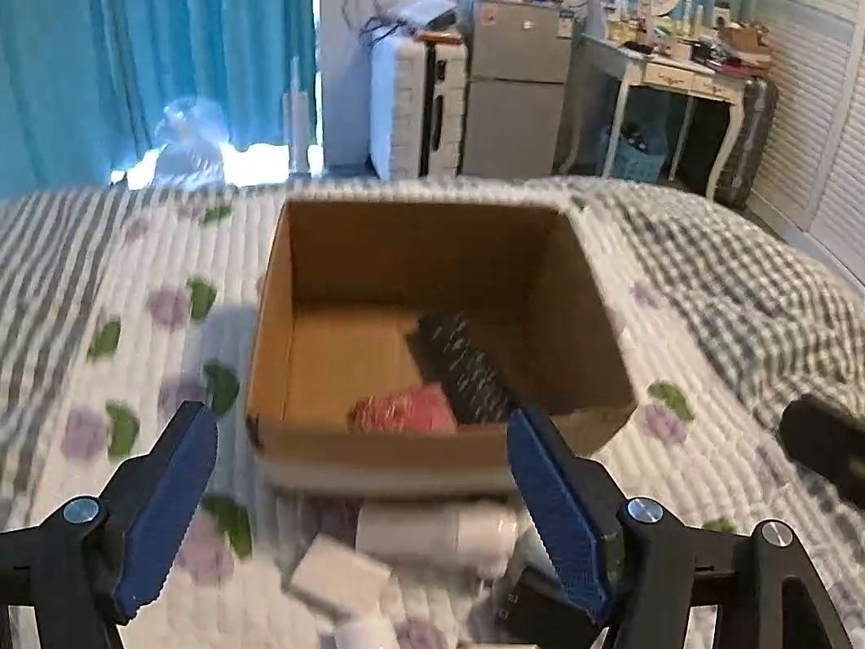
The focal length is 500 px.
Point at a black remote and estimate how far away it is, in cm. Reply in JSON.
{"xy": [465, 367], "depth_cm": 37.4}
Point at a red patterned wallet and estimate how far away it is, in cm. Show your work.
Location: (403, 408)
Opposite edges: (353, 408), (451, 408)
Span in pixels = 451 - 353 = 98 px
Actual span: about 7.1 cm
Distance from the camera = focal length * actual span / span in pixels = 500 * 7.1 / 98 = 36.2 cm
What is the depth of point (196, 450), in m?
0.100
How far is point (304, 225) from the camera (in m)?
0.379
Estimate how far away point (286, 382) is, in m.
0.367
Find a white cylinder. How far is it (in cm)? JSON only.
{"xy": [436, 530], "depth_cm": 27.3}
